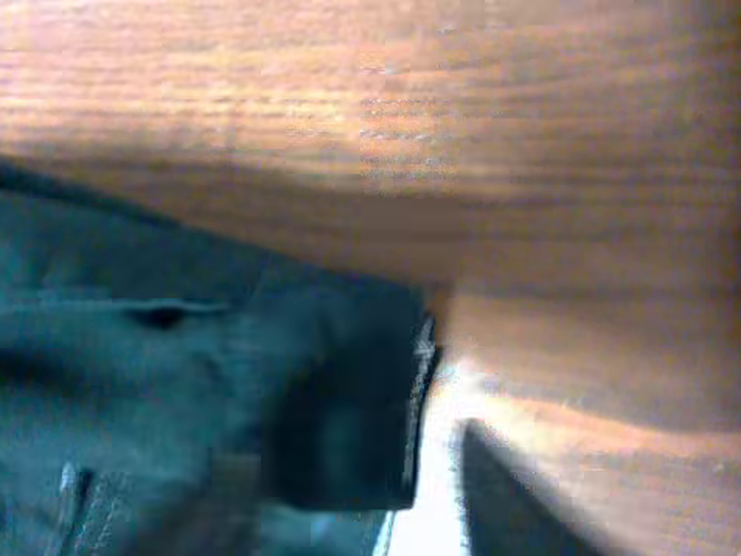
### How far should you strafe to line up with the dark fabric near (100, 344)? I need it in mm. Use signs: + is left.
85

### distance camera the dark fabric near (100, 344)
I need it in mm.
165

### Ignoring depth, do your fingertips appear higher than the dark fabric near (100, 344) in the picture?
no

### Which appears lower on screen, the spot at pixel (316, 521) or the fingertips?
the spot at pixel (316, 521)

